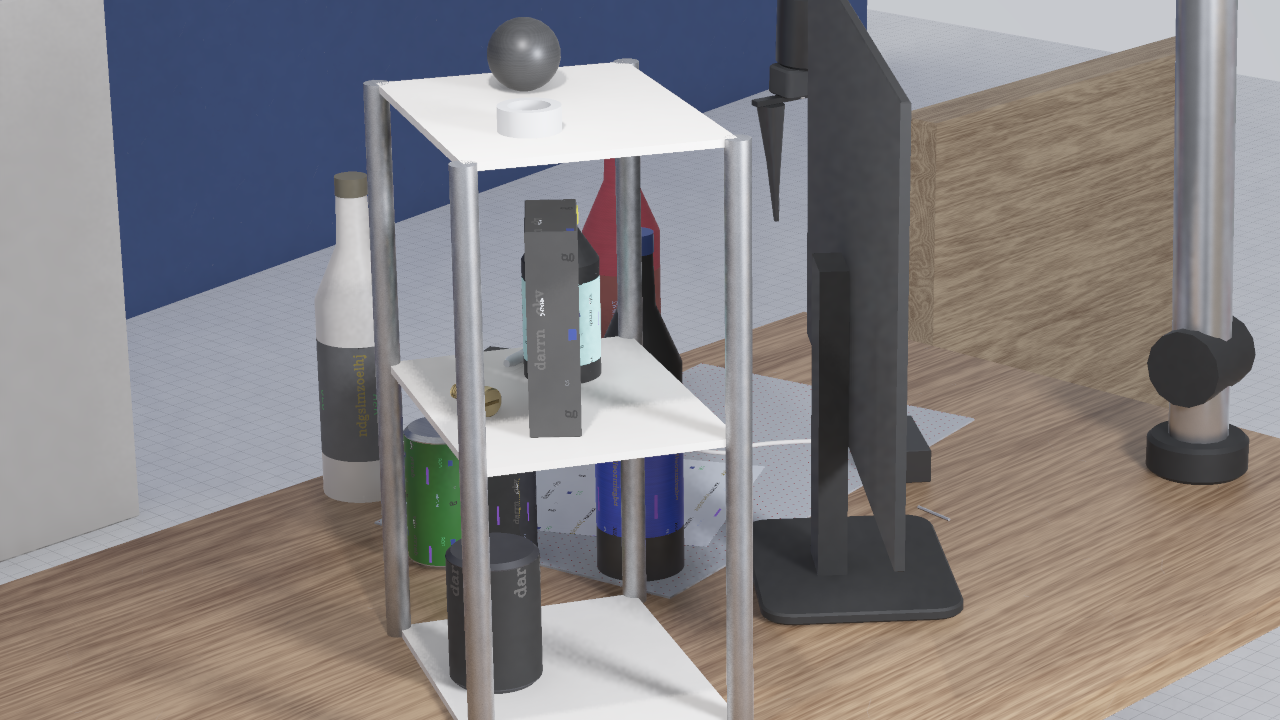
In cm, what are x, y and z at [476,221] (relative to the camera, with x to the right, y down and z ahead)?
(-11.5, -9.8, 216.2)

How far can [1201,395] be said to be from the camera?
9.224 feet

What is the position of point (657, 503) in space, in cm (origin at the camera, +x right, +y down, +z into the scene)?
(1.5, 12.2, 261.4)

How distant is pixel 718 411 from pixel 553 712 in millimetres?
723

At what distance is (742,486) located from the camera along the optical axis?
7.506ft

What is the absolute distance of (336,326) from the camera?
2.776 m

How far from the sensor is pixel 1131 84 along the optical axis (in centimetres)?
452.5

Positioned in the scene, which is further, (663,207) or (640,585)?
(663,207)

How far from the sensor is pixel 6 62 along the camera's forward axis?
177.69 inches

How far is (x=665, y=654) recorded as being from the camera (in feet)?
8.125

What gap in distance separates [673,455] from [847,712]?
12.89 inches

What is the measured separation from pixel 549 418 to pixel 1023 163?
2.198 m

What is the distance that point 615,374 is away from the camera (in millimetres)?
2430

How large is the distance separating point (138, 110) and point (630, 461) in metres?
3.424

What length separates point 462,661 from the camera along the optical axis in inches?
94.69

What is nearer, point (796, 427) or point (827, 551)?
point (827, 551)

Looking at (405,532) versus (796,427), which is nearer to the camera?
(405,532)
